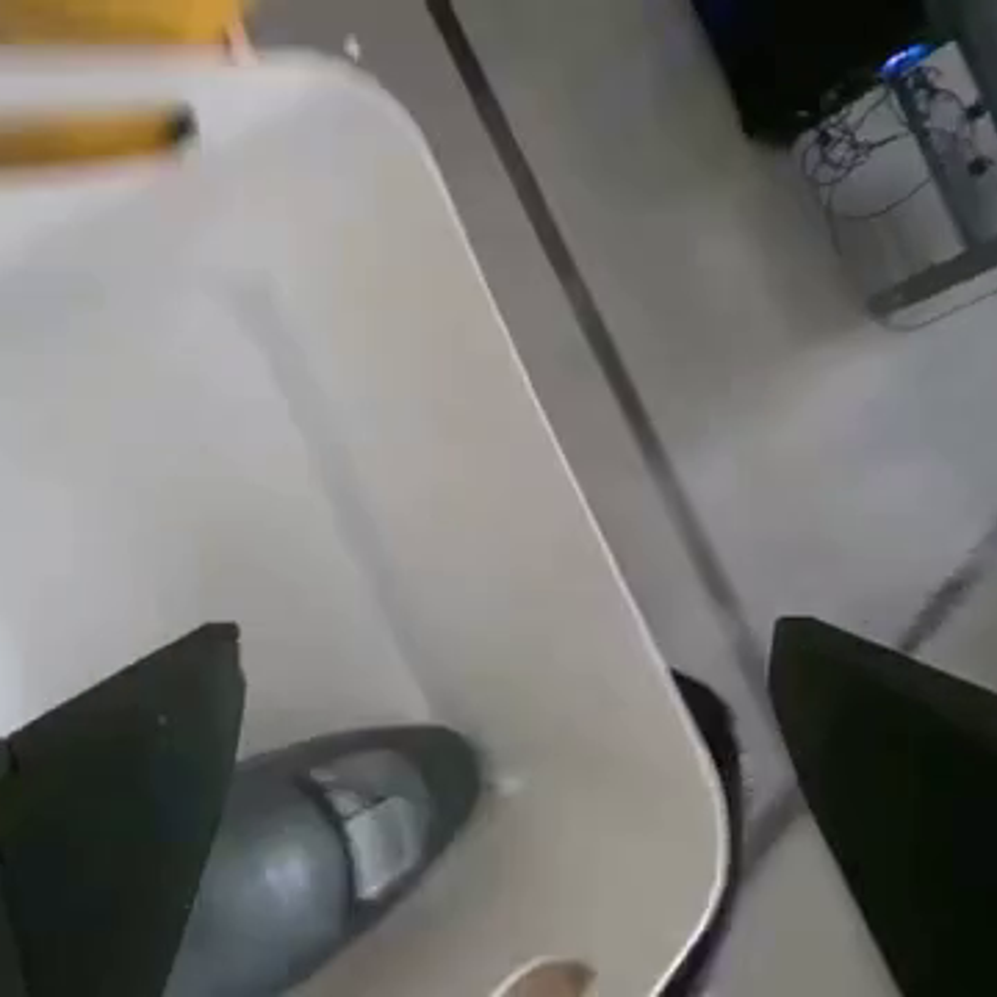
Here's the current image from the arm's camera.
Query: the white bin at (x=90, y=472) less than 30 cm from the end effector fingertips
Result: Yes.
